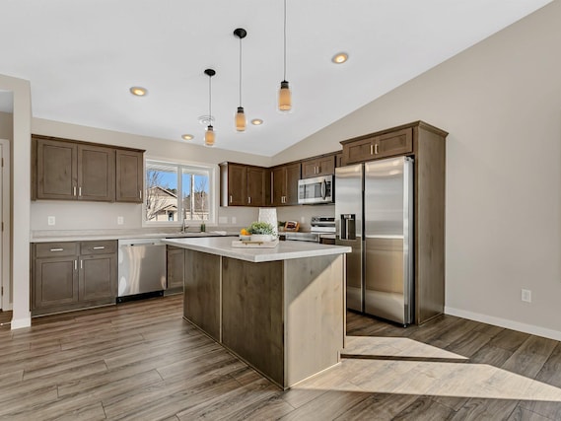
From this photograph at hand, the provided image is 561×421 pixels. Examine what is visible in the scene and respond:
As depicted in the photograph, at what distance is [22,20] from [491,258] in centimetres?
507

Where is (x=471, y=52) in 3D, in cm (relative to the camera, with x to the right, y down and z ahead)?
(222, -183, 355)

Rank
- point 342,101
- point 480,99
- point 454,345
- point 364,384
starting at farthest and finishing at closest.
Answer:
point 342,101, point 480,99, point 454,345, point 364,384

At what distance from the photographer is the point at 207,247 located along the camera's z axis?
8.11ft

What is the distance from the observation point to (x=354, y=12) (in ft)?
9.54

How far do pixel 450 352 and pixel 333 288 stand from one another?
4.05 feet

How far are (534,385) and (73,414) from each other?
303 centimetres

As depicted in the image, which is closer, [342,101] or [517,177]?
[517,177]

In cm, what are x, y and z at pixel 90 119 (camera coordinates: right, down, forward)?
(-269, -128, 438)

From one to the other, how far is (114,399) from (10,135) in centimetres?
378

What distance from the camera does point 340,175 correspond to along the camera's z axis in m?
4.05

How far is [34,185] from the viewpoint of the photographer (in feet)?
12.8

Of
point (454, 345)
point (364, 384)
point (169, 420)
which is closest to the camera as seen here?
point (169, 420)

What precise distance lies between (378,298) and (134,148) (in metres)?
4.07

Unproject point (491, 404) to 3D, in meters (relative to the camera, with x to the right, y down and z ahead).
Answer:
(1.33, 1.22, 1.92)

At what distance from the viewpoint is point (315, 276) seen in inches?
90.3

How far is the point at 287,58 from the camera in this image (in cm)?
345

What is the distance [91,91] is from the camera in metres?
3.74

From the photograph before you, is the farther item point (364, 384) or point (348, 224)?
point (348, 224)

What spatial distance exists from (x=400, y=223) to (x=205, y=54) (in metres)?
2.76

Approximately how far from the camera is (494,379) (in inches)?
87.1

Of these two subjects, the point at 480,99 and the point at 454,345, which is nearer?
the point at 454,345

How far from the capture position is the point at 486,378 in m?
2.23
